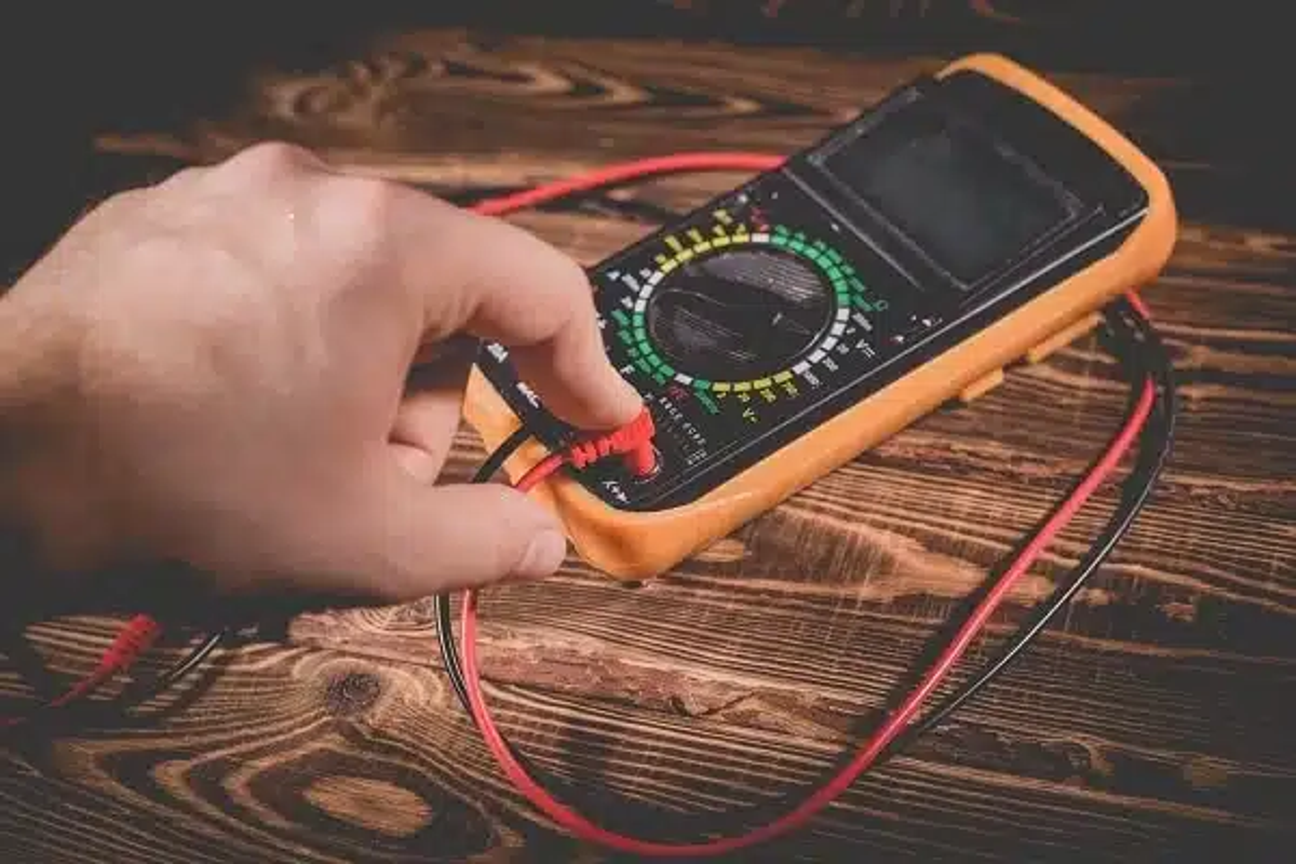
**Question:** The orange rubber protective case at 873,411 is bigger or the lcd screen at 951,191 is bigger?
**Answer:** the orange rubber protective case

**Question:** Length of the multimeter at 841,301 (longest side)?
**Answer:** 6.9 inches

**Question:** What's the multimeter at 841,301's width?
**Answer:** 2.8 inches

**Question:** Teleop here, how wide is the orange rubber protective case at 873,411 so I can set the jaws?
**Answer:** 3.6 inches

